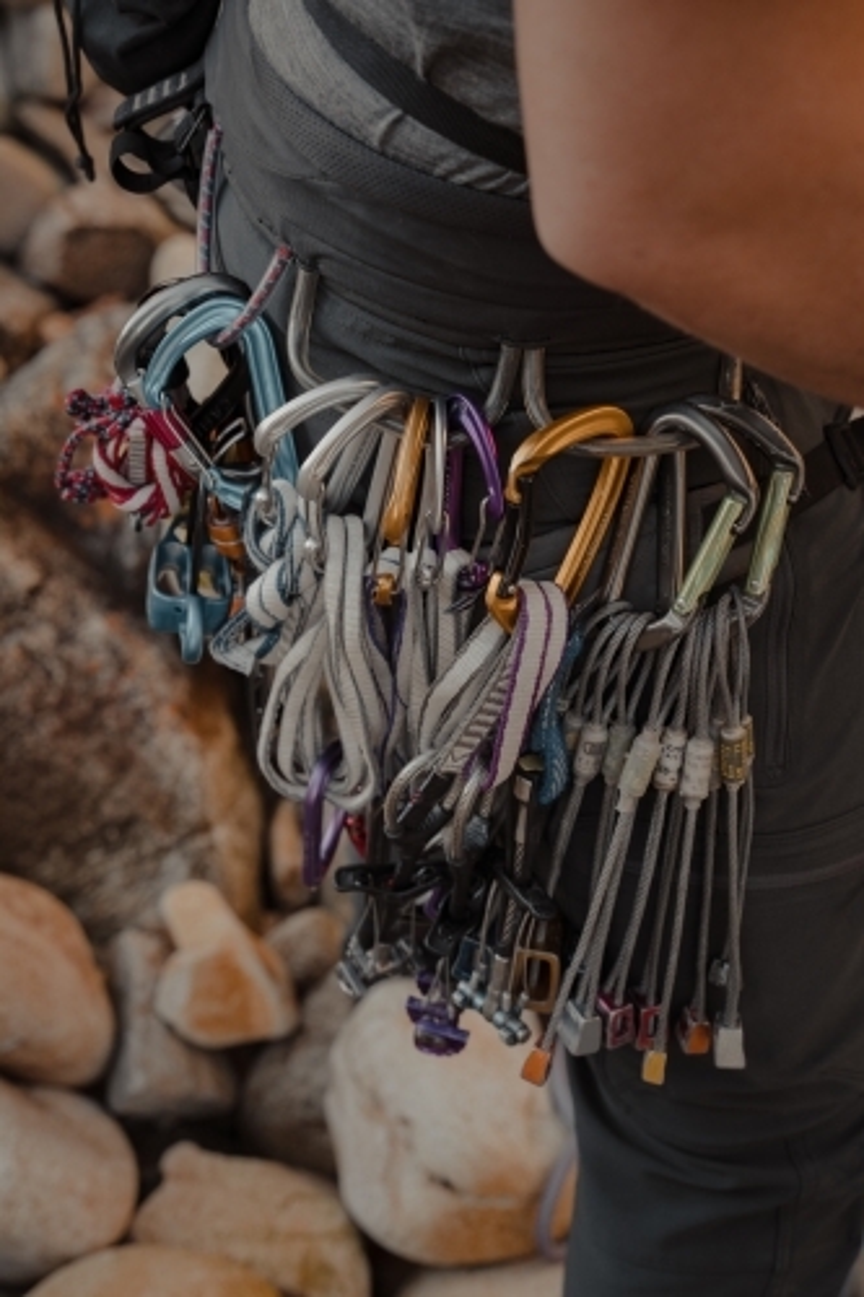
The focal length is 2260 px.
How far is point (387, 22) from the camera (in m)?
0.897
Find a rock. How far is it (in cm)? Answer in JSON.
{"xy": [439, 1140], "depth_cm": 155.0}
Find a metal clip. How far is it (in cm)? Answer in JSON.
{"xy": [522, 507], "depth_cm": 96.9}
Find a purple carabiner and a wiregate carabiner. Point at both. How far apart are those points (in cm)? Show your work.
Purple carabiner: pixel (486, 465), depth ≈ 96.9 cm
Wiregate carabiner: pixel (720, 522), depth ≈ 99.2 cm
Offset across the image ≈ 10.5 cm
Depth offset = 99.2 - 96.9 = 2.3 cm
Straight-line distance = sqrt(offset across the image^2 + depth offset^2) = sqrt(10.5^2 + 2.3^2) = 10.7 cm
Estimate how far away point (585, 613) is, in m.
1.022
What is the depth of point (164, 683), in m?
1.785
